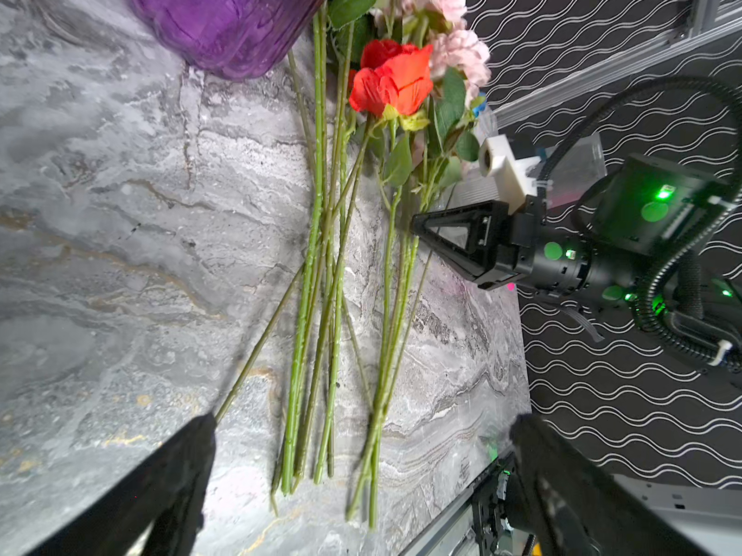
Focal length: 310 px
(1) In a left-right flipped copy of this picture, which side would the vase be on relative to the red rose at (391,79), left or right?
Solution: right
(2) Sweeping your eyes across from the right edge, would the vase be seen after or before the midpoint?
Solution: after
